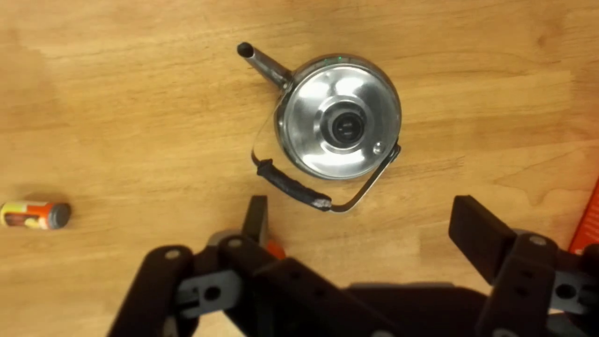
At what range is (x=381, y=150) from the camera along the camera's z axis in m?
0.282

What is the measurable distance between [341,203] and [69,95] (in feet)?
0.993

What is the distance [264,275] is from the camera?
90 millimetres

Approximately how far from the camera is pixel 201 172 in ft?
1.215

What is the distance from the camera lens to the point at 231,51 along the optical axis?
33.7 cm

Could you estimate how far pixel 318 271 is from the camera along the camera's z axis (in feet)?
1.348

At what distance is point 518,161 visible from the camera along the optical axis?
380mm

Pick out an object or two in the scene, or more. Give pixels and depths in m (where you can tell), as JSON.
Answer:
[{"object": "wooden table", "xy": [140, 127], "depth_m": 0.354}, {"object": "silver lid", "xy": [337, 108]}, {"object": "black knob", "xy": [348, 128]}, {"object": "black-gripped bail handle", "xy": [294, 186], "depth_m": 0.317}]

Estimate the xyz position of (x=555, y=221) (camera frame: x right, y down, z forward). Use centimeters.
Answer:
(29.8, 5.9, 40.2)

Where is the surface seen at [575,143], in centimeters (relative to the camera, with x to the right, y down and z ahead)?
(30.2, -2.9, 37.7)

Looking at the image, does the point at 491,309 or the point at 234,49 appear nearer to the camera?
the point at 491,309

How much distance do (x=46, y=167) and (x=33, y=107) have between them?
0.205 ft

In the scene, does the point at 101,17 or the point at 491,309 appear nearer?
the point at 491,309

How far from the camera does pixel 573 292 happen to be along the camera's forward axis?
0.369 ft

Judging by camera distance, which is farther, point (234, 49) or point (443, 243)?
point (443, 243)

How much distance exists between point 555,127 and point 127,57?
0.450m

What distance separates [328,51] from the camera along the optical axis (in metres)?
0.341

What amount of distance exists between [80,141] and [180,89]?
4.73 inches
